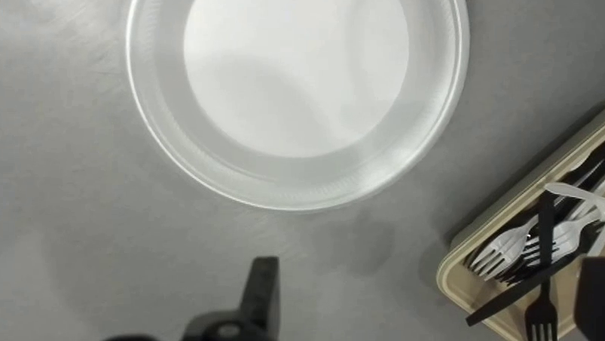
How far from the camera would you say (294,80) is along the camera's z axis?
393mm

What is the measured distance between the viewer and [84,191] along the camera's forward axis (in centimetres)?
42.2

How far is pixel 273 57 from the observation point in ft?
1.263

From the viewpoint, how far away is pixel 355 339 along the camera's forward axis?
1.720 feet

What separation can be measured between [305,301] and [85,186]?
0.690ft

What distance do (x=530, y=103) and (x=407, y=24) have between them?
0.397 ft

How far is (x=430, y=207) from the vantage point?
459mm

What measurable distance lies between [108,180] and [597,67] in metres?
0.376

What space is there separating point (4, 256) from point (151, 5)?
0.783 feet

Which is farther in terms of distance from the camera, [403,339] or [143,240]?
[403,339]

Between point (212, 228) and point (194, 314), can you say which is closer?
point (212, 228)

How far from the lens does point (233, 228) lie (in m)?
0.449

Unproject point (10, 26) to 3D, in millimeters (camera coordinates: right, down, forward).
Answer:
(-185, -91, 363)

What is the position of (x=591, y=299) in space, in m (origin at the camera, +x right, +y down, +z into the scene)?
(0.079, 0.035, 0.147)

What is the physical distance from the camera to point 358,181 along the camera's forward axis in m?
0.417

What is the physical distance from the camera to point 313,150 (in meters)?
0.419

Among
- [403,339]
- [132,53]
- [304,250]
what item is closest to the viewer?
[132,53]

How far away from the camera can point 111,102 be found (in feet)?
1.285

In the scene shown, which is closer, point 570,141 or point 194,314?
point 570,141

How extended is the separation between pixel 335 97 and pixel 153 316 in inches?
9.95

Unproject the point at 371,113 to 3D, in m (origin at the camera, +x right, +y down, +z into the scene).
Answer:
(0.050, -0.042, 0.409)

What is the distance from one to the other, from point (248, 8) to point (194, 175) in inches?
4.85

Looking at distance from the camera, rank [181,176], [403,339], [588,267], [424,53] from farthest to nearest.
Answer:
[403,339] → [181,176] → [424,53] → [588,267]
